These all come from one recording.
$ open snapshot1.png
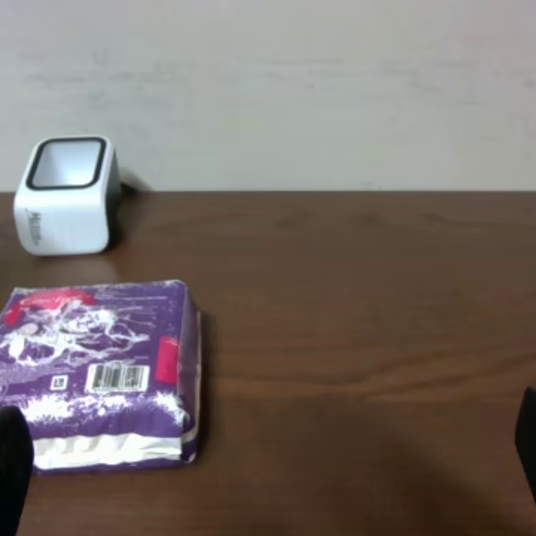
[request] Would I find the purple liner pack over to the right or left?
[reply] Left
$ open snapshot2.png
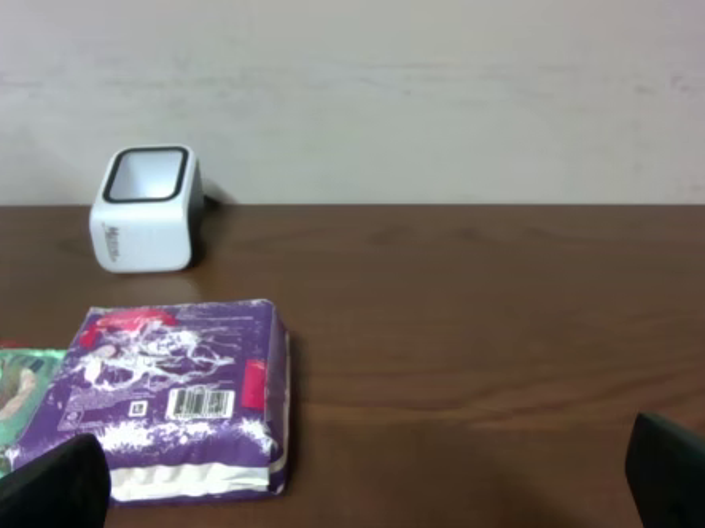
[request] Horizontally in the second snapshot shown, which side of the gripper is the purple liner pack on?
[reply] Left
